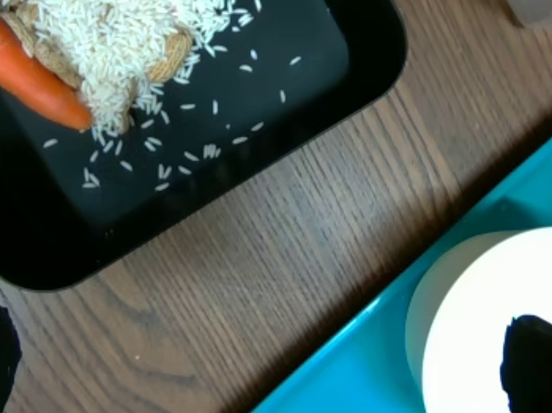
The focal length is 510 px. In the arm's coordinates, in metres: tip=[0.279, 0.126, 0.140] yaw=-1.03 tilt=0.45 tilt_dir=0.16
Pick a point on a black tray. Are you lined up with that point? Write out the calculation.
Black tray: at (51, 229)
Going straight down, the gripper lands at: (203, 212)
Error right in the image ≈ -0.068 m
Error up in the image ≈ -0.006 m
Image right, in the arm's axes = (cos(yaw), sin(yaw)) = (cos(-1.03), sin(-1.03)) = (0.515, -0.857)
Image up, in the arm's axes = (-sin(yaw), cos(yaw)) = (0.857, 0.515)
Move = error right * image right + error up * image up = -0.068 * (0.515, -0.857) + (-0.006) * (0.857, 0.515) = (-0.040, 0.055) m
New position = tip + move = (0.279, 0.126) + (-0.040, 0.055) = (0.239, 0.181) m
Distance to move = sqrt((-0.040)^2 + 0.055^2) = 0.068 m
Lined up (within 0.02 m)? 0.068 >= 0.02, so no
